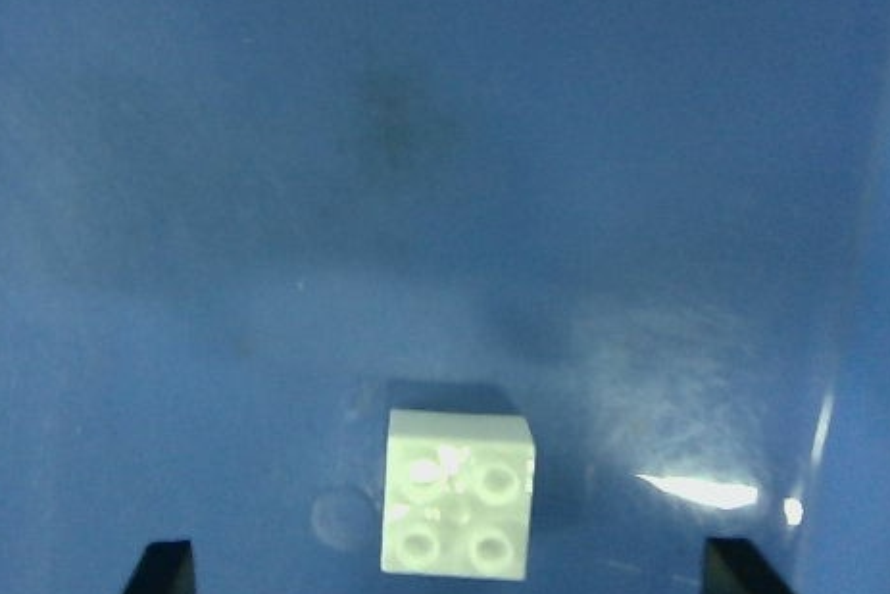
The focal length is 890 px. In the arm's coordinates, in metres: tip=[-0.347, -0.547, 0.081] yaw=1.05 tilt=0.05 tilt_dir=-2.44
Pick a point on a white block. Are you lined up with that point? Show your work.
White block: pixel (458, 495)
Spot straight below the gripper: (448, 444)
Error right in the picture ≈ 0.003 m
Error up in the picture ≈ -0.012 m
Picture right, in the arm's axes = (cos(yaw), sin(yaw)) = (cos(1.05), sin(1.05)) = (0.498, 0.867)
Picture up, in the arm's axes = (-sin(yaw), cos(yaw)) = (-0.867, 0.498)
Move = error right × picture right + error up × picture up = 0.003 × (0.498, 0.867) + (-0.012) × (-0.867, 0.498) = (0.012, -0.003) m
Target = tip + move = (-0.347, -0.547) + (0.012, -0.003) = (-0.335, -0.550) m
Length of the move = √(0.012² + (-0.003)²) = 0.012 m
Lined up (within 0.02 m)? 0.012 < 0.02, so yes
